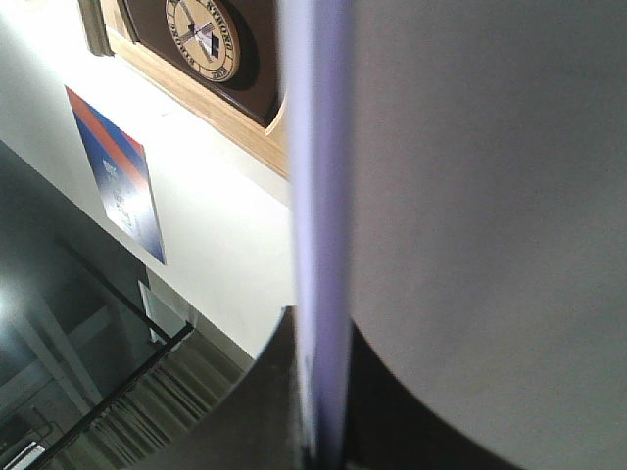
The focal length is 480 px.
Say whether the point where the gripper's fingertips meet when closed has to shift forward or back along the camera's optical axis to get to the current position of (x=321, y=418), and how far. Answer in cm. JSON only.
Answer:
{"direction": "back", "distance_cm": 3.9}

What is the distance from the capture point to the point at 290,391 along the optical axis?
0.078m

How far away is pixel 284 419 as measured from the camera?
0.229 feet

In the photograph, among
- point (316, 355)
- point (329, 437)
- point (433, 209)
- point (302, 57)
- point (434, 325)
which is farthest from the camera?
point (434, 325)

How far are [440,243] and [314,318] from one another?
422mm

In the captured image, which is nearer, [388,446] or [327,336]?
[388,446]

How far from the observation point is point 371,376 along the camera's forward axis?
3.30 inches

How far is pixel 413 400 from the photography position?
0.246 feet

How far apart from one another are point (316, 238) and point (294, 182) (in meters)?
0.014

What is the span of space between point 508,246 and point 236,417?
43.3 centimetres

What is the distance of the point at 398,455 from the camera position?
0.060m

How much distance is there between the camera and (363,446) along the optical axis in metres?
0.063

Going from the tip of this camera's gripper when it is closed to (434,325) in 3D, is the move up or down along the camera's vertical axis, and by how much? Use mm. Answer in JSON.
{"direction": "down", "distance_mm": 90}

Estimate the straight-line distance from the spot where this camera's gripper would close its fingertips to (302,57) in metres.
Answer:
0.084

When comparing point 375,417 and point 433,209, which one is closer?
point 375,417

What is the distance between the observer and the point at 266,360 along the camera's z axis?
88 millimetres

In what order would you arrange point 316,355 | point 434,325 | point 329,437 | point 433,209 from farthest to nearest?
1. point 434,325
2. point 433,209
3. point 316,355
4. point 329,437

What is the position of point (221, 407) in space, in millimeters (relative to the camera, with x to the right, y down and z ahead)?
(-14, 28, 73)

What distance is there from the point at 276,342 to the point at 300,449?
0.033 metres

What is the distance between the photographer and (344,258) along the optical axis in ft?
0.219

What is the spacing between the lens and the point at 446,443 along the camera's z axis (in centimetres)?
6.5

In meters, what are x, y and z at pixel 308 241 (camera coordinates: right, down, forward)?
(-0.001, 0.003, 0.064)

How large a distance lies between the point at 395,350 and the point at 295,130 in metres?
0.573

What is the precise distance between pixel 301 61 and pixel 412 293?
53.1 centimetres

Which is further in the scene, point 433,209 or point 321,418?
point 433,209

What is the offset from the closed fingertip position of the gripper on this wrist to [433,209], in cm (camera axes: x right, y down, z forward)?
(12.0, -4.3, 37.1)

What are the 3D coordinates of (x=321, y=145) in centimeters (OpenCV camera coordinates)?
(0.1, -0.9, 5.6)
